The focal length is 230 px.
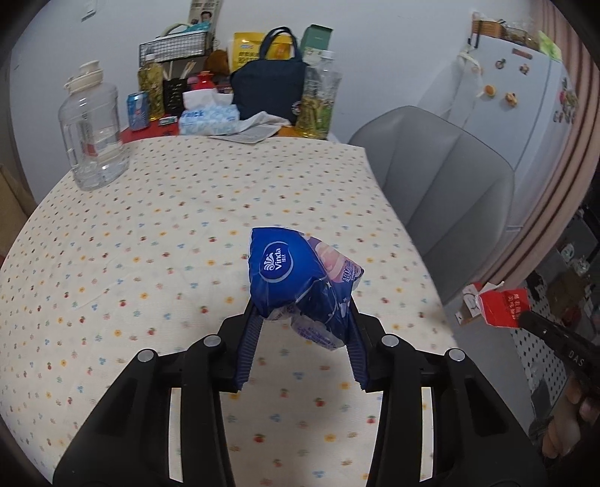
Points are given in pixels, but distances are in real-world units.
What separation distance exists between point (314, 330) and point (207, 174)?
0.327m

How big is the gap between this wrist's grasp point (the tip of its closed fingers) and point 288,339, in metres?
0.074

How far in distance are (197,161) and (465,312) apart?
1427 mm

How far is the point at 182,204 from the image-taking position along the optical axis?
0.281 meters

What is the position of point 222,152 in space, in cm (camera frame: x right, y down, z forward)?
(-15.2, -17.1, 41.0)

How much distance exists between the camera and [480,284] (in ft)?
3.759

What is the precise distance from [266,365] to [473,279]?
48.4 cm

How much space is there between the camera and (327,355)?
0.179 meters

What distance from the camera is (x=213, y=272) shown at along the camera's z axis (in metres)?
0.219

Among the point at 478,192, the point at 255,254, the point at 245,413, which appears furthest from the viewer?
the point at 478,192

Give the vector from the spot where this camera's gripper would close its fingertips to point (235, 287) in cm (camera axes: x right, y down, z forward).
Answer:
(-6.2, 1.1, 8.1)

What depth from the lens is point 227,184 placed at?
1.095 feet

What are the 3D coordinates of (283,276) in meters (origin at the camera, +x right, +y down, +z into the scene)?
(-0.007, 0.015, 0.096)

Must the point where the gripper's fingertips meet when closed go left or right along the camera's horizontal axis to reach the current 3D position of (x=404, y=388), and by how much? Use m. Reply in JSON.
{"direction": "right", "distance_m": 0.031}

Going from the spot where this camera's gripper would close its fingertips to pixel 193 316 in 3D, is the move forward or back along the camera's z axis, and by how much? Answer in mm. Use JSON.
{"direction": "forward", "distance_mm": 51}

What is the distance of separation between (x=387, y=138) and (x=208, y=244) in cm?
54.4

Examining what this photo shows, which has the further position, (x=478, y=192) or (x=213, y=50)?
(x=213, y=50)

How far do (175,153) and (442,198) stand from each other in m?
0.628

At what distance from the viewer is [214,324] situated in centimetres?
18.1

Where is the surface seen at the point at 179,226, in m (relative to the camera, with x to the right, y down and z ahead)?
(-0.147, -0.017, 0.256)

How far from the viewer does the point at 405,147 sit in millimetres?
548

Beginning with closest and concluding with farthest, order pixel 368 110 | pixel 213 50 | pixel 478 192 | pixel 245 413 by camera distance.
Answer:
pixel 245 413, pixel 478 192, pixel 213 50, pixel 368 110

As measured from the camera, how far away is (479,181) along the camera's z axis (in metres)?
0.414

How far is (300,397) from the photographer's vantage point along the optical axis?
0.149 m

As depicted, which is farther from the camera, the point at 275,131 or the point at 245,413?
the point at 275,131

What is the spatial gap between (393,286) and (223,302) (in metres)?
0.183

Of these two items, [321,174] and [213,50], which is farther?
[213,50]
